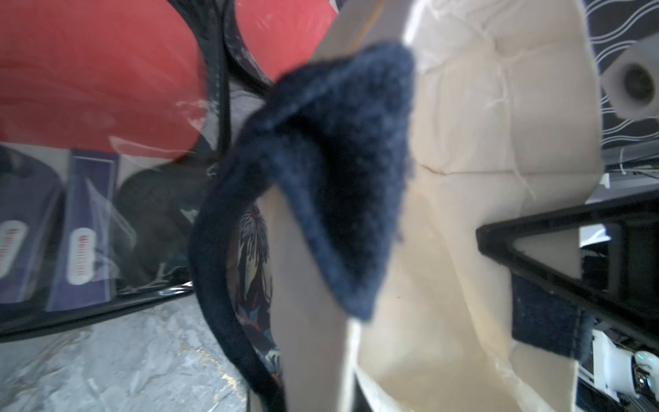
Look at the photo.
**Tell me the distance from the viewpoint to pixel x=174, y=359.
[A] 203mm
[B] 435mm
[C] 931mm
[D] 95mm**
A

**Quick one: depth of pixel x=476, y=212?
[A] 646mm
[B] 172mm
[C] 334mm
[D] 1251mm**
B

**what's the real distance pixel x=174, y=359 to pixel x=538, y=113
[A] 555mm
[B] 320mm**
B

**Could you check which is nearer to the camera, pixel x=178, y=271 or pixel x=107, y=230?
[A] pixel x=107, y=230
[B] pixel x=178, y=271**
A

